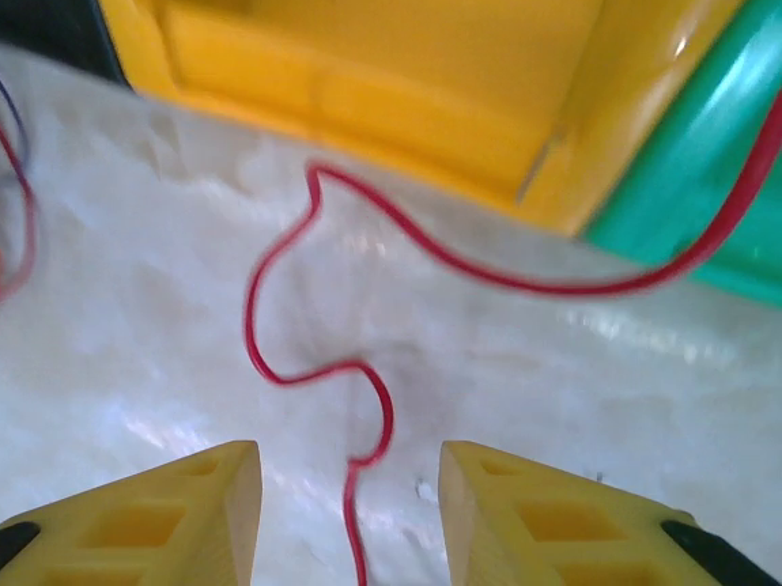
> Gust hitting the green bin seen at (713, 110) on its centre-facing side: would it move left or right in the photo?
Right.
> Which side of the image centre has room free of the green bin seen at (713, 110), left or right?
Left.
